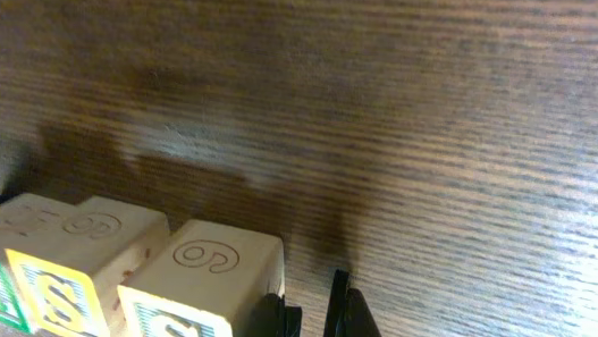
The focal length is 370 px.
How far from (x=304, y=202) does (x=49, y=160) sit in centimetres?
9.2

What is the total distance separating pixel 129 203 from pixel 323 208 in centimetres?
6.6

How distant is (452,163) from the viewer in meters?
0.080

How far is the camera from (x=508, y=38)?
6.8 cm

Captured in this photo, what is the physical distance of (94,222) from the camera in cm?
10.6

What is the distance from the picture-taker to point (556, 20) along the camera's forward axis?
0.065 metres

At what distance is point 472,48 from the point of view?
0.070 m

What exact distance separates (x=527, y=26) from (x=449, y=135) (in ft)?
0.076

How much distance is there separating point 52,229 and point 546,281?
12.8 centimetres

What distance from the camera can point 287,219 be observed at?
0.100m

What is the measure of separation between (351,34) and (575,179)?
5.3 centimetres

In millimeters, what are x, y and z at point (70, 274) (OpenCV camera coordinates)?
(-57, 26, 88)

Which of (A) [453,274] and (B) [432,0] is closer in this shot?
(B) [432,0]

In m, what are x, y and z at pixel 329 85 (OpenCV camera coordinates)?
(0.007, -0.018, 0.082)

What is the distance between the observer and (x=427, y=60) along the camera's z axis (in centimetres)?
7.4

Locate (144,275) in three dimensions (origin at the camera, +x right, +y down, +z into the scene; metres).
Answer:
(-0.037, 0.025, 0.086)

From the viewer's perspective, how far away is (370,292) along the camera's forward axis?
0.100 m

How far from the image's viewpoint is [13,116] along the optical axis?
12.0 centimetres

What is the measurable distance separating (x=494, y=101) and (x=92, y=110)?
0.105 m

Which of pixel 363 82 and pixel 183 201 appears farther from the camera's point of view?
pixel 183 201
